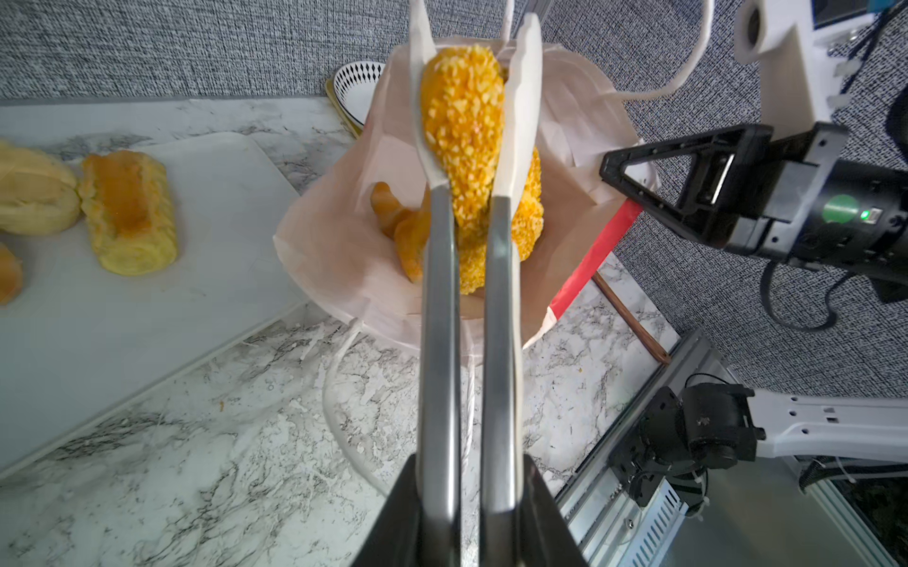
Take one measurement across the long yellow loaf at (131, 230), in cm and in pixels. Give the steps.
Physical size ~ 13.5 cm
Endpoints: (116, 152), (140, 274)
Size in the image = sqrt((140 - 116)**2 + (274 - 152)**2) = 124 px
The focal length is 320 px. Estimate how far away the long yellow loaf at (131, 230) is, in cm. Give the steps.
Depth = focal length * physical size / size in the image = 320 * 13.5 / 124 = 34.8 cm
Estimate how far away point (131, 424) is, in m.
0.279
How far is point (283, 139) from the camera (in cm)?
48.2
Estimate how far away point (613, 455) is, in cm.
45.0
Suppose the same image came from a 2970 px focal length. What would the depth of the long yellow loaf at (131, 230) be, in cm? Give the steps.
Depth = focal length * physical size / size in the image = 2970 * 13.5 / 124 = 323.3 cm
